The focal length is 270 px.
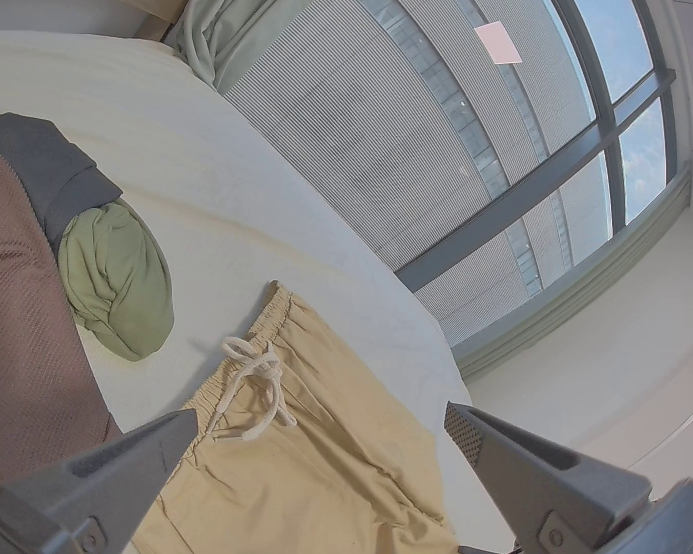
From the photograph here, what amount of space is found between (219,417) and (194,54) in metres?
1.016

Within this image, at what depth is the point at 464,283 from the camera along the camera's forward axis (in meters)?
1.550

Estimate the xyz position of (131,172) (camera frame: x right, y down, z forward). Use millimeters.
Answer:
(-253, -127, 243)

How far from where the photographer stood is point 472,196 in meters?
1.341

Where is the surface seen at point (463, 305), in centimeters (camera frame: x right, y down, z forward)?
(75.1, 18.0, 165.2)

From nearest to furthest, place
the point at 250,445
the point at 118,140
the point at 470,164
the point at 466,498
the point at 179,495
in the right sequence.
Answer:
the point at 179,495 < the point at 250,445 < the point at 118,140 < the point at 466,498 < the point at 470,164

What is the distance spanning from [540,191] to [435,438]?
4.437 feet

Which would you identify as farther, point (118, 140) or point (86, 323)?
point (118, 140)

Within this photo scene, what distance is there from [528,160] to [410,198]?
0.723 meters

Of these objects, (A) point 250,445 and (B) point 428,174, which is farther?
(B) point 428,174

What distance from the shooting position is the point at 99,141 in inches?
8.50

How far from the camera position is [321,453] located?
0.791ft

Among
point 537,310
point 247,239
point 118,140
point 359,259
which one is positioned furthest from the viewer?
point 537,310

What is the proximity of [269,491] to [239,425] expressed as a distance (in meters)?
0.068

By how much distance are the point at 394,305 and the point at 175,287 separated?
2.616 feet

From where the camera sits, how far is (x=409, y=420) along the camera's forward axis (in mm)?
485

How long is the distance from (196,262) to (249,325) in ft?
0.311

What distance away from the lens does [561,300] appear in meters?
1.566

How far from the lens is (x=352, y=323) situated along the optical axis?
54.4 centimetres

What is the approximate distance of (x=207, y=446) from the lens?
16.2 centimetres

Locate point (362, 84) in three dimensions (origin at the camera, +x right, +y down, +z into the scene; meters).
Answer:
(0.083, -0.791, 0.954)

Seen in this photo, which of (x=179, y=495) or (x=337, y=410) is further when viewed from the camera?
(x=337, y=410)

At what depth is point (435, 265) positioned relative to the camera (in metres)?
1.433
